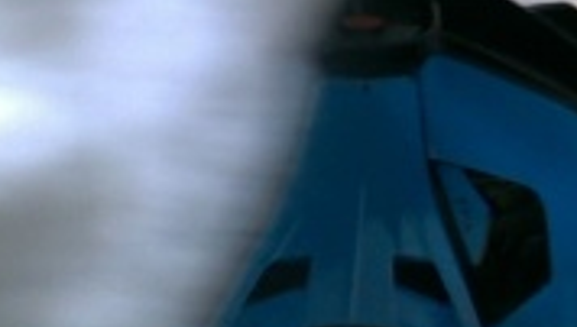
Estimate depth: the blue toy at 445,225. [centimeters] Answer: approximately 6.4 centimeters
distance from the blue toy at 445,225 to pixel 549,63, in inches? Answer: approximately 0.7 inches
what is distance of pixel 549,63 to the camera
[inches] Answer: approximately 2.6 inches
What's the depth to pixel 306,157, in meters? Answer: approximately 0.062 meters
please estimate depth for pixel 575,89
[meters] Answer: approximately 0.066 meters
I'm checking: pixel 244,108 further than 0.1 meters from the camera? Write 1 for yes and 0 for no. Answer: 0
